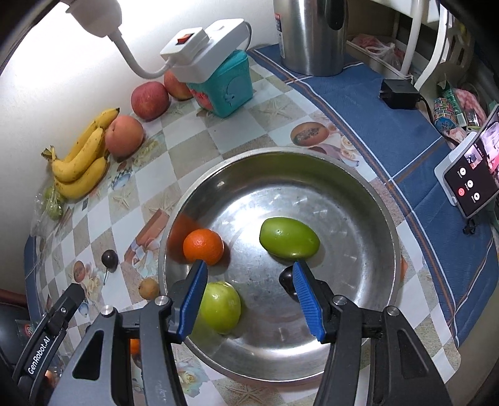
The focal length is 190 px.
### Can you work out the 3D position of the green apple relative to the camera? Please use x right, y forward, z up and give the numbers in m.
(-0.025, 0.153, -0.081)

